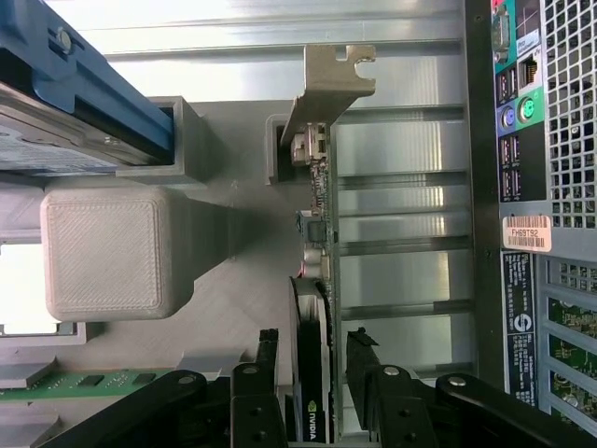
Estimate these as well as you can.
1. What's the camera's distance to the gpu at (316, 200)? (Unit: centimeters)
14.6cm.
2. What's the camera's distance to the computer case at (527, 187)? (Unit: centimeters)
18.2cm.
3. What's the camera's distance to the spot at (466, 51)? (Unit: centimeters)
20.4cm.
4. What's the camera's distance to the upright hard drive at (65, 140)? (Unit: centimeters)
12.3cm.
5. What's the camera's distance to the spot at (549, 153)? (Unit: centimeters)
16.6cm.
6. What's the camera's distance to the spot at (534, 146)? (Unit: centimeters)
17.6cm.
